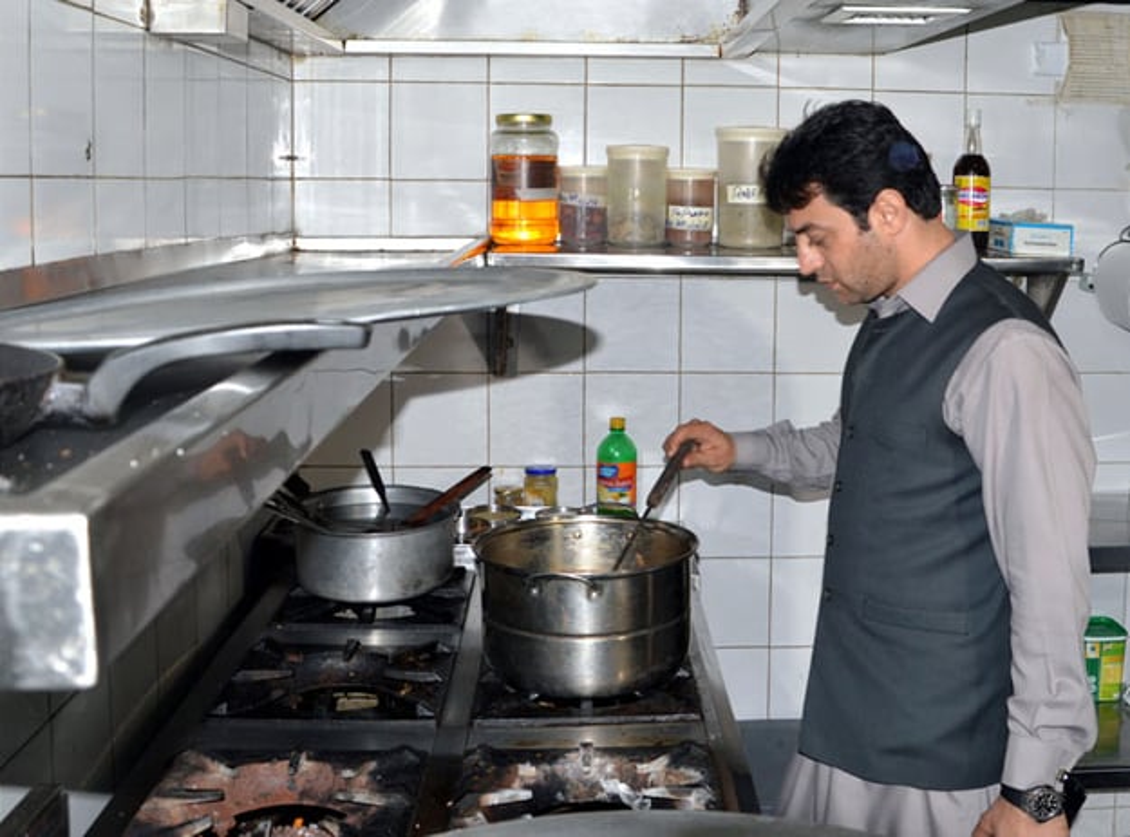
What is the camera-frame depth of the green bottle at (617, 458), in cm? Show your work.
Edges: (617, 416), (616, 509)
Real span across the view ~ 19.0 cm
Apparent span = sqrt((617 - 616)**2 + (509 - 416)**2) = 93 px
Focal length ~ 1350 px
Depth = focal length * real span / apparent span = 1350 * 19.0 / 93 = 275.8 cm
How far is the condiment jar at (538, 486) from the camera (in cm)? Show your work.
Edges: (542, 464), (542, 506)
Real span across the view ~ 8.8 cm
Apparent span = 506 - 464 = 42 px
Depth = focal length * real span / apparent span = 1350 * 8.8 / 42 = 282.9 cm
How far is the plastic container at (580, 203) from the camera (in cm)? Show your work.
Edges: (583, 166), (583, 250)
Real span across the view ~ 16.6 cm
Apparent span = 250 - 166 = 84 px
Depth = focal length * real span / apparent span = 1350 * 16.6 / 84 = 266.8 cm
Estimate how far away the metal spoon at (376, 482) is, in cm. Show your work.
Edges: (363, 448), (388, 515)
Real span across the view ~ 12.7 cm
Apparent span = sqrt((388 - 363)**2 + (515 - 448)**2) = 72 px
Depth = focal length * real span / apparent span = 1350 * 12.7 / 72 = 238.1 cm
